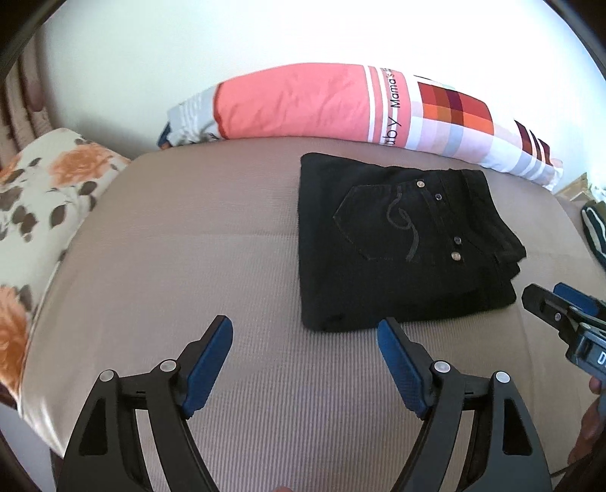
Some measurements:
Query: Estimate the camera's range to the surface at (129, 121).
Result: 43.4 cm
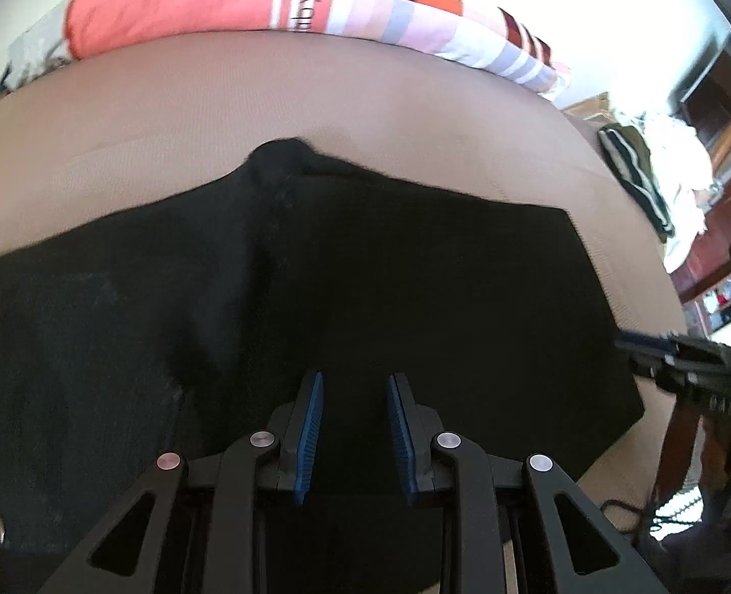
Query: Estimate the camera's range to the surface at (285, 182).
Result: 14.9 cm
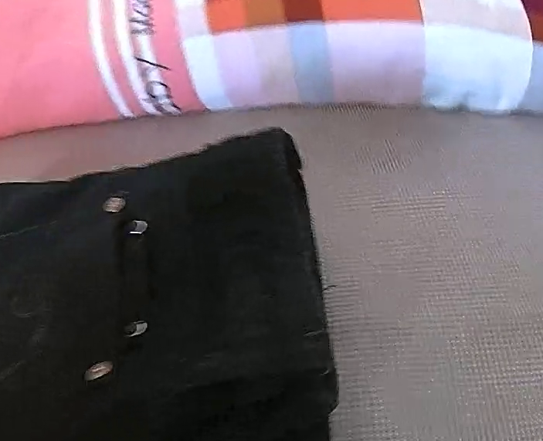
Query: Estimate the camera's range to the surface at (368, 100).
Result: 41.7 cm
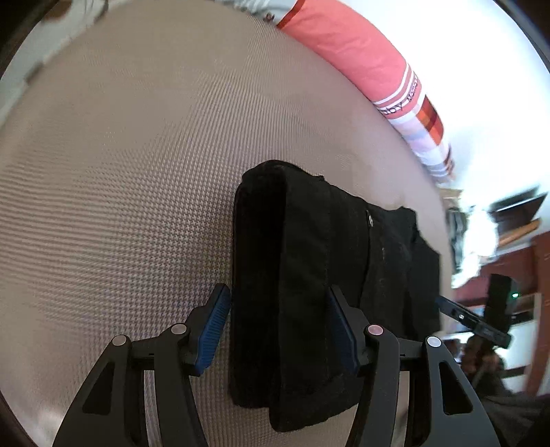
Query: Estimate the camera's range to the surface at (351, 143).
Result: 26.8 cm
